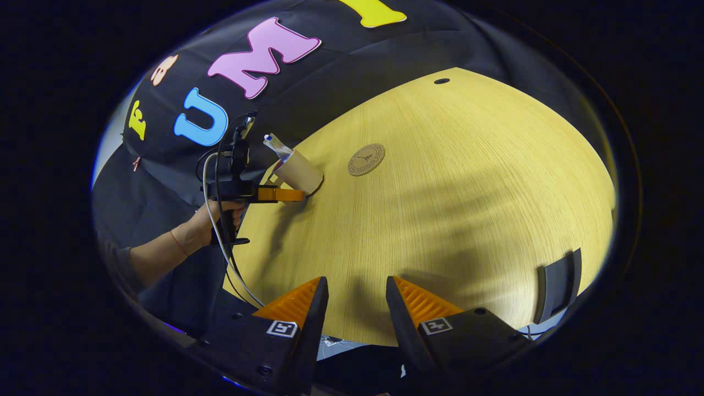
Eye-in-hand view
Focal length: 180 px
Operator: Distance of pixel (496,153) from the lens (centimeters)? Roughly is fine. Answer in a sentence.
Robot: The depth of pixel (496,153) is 16 cm.
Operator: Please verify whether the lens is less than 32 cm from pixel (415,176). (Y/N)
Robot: Y.
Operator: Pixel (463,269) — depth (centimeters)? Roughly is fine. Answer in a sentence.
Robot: Relative to the camera, pixel (463,269) sits at a depth of 13 cm.
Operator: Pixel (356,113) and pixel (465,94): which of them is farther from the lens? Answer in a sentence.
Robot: Out of pixel (356,113) and pixel (465,94), the one further from the camera is pixel (356,113).
